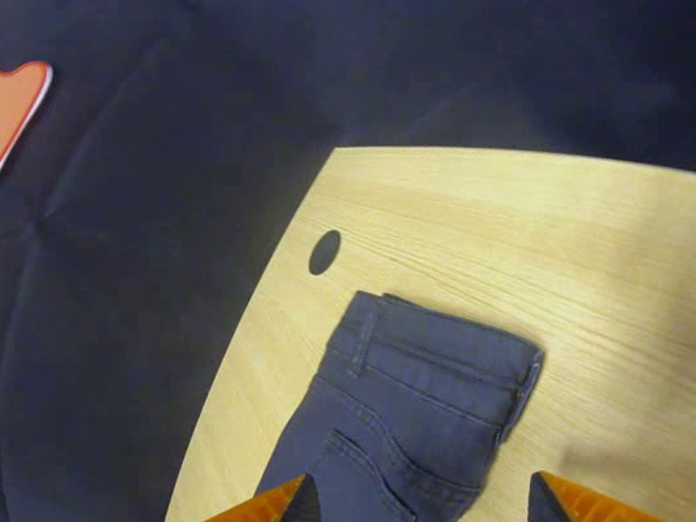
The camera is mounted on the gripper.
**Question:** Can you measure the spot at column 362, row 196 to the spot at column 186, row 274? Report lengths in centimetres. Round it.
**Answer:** Roughly 25 cm.

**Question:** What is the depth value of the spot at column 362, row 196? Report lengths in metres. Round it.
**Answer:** Roughly 0.44 m.

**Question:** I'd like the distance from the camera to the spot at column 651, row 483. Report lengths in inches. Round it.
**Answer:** Roughly 4 in.

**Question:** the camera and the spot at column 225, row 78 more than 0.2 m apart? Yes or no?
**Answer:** Yes.

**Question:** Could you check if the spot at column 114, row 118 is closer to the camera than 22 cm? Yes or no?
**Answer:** No.

